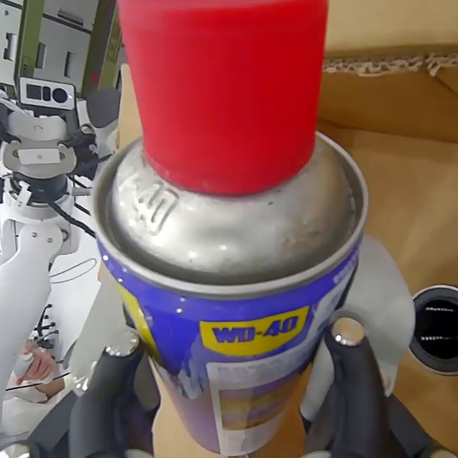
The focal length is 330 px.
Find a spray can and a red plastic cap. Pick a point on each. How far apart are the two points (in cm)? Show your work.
Spray can: pixel (232, 217), depth ≈ 6.3 cm
Red plastic cap: pixel (225, 46), depth ≈ 4.5 cm
Difference across the image ≈ 2.2 cm
Depth difference = 6.3 - 4.5 = 1.8 cm
Distance = √(difference across the image² + depth difference²) = √(2.2² + 1.8²) = 2.8 cm
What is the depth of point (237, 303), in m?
0.064
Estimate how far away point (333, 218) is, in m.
0.071
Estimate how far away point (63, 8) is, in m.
1.353
